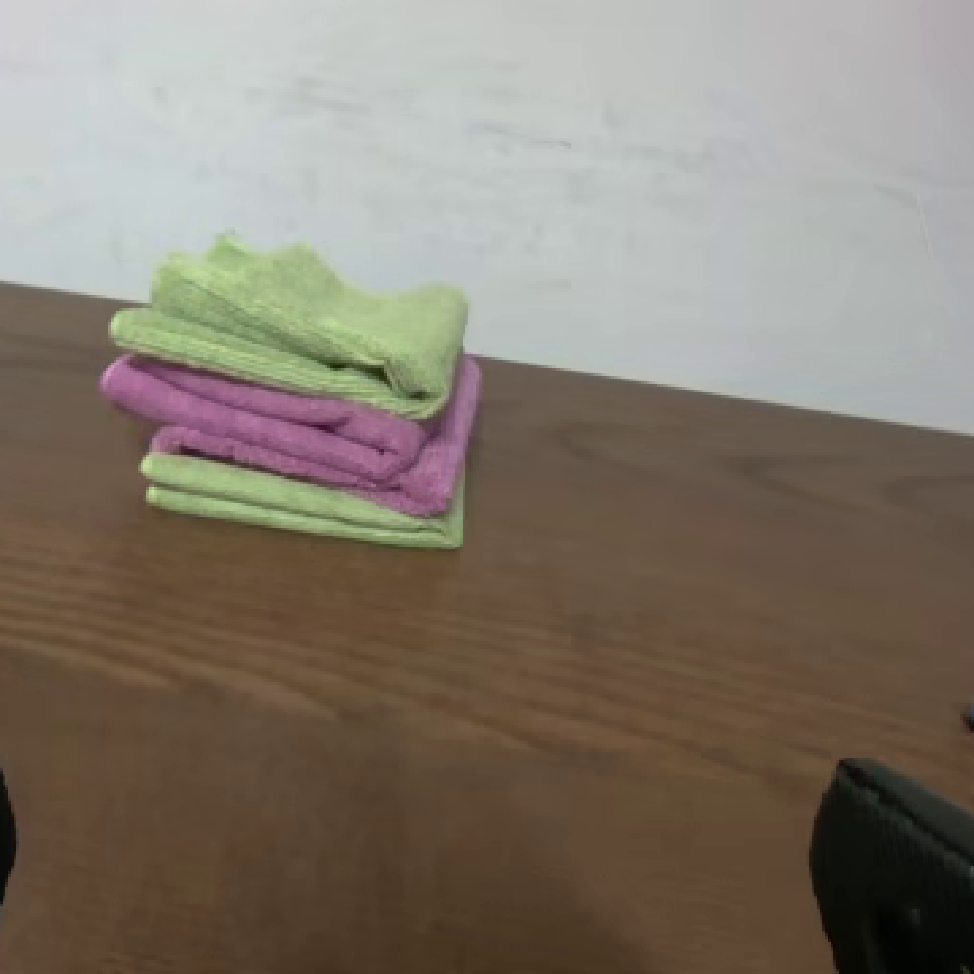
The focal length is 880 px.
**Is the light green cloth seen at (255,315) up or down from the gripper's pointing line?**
down

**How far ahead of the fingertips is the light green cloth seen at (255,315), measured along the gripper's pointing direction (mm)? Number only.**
312

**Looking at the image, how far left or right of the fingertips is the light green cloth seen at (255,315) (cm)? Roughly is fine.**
7 to the left

